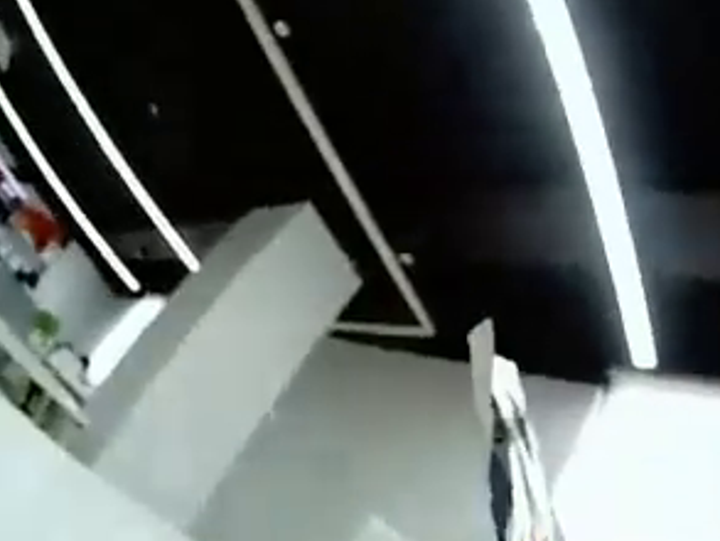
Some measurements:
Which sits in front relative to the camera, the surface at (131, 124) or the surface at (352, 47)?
The surface at (352, 47), it seems.

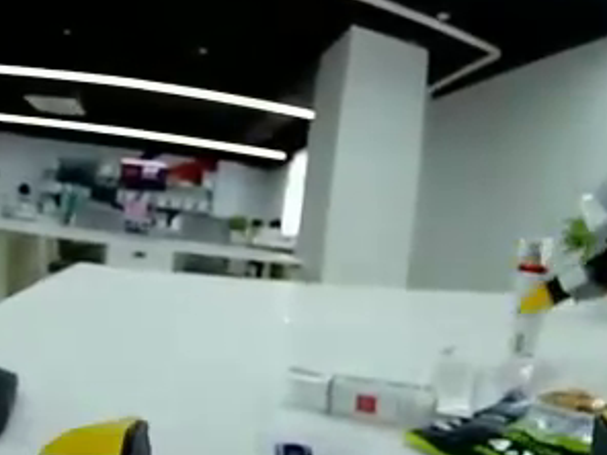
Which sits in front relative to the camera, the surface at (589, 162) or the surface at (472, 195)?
The surface at (589, 162), it seems.

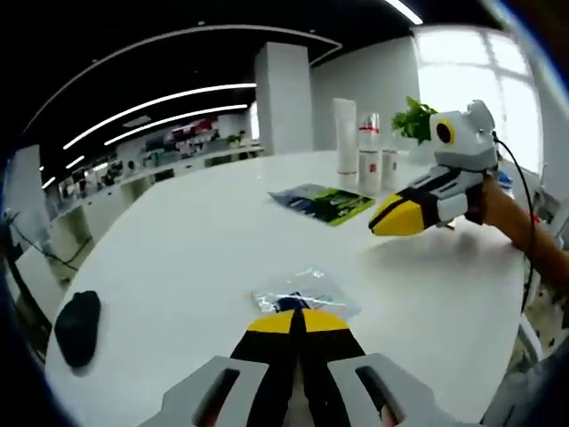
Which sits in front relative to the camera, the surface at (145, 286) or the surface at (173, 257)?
The surface at (145, 286), it seems.

